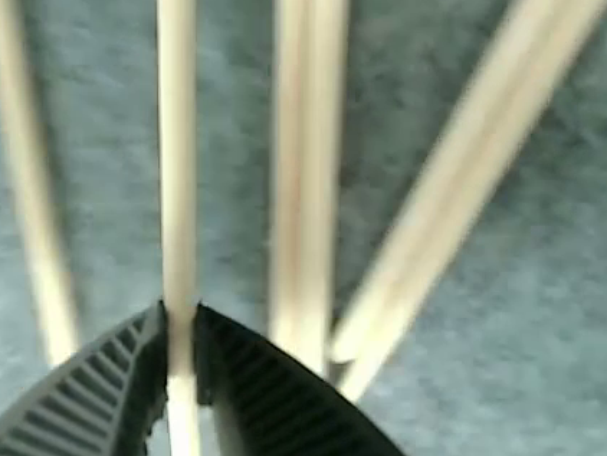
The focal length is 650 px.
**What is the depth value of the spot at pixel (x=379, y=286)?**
13.5 centimeters

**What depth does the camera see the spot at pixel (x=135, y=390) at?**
10.4 centimeters

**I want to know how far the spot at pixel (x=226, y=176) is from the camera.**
13.3 centimeters

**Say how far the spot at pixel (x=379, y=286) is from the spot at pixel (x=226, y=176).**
3.9 centimeters

